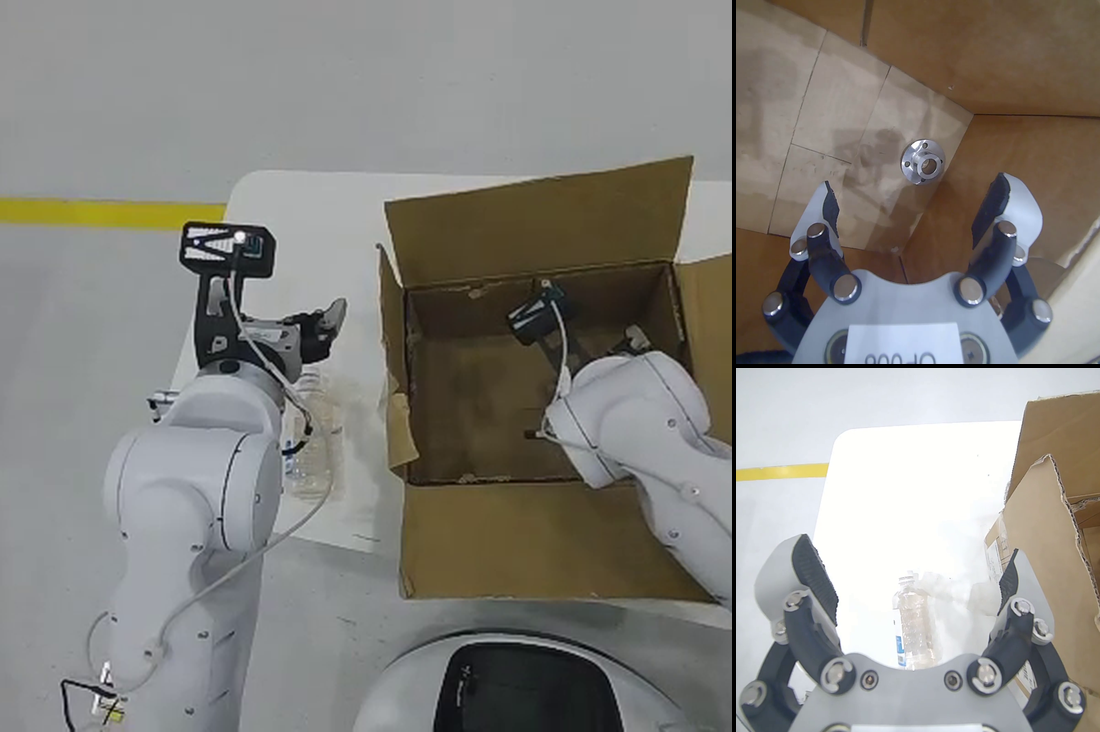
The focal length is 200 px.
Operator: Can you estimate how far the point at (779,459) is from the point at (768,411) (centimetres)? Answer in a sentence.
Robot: The Euclidean distance from the point at (768,411) to the point at (779,459) measures 52.5 cm.
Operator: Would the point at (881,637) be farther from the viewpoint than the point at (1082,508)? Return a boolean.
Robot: True
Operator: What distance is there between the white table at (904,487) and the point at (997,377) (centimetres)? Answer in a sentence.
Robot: Between the white table at (904,487) and the point at (997,377), the distance is 130.9 cm.
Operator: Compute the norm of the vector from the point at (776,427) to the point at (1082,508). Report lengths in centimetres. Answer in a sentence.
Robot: The segment joining the point at (776,427) and the point at (1082,508) has a length of 188.8 cm.
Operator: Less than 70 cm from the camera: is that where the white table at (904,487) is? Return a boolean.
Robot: True
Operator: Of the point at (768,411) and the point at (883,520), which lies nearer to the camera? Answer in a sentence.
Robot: Of the point at (768,411) and the point at (883,520), the one in front from the camera's view is the point at (883,520).
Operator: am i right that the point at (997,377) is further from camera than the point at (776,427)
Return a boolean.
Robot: False
